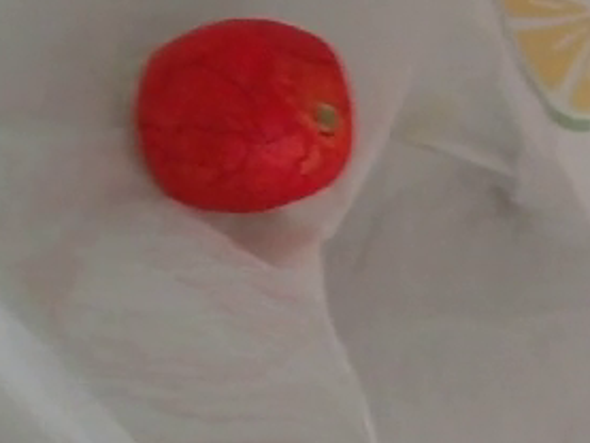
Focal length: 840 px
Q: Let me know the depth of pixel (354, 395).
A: It's roughly 28.8 cm from the lens.
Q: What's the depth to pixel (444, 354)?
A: 31.6 cm.
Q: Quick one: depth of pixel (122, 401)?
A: 24.7 cm or so.
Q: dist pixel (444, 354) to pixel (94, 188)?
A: Somewhere around 14.1 cm.
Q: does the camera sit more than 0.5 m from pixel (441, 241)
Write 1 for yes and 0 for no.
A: 0
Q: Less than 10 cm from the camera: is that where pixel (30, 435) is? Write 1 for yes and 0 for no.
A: 0
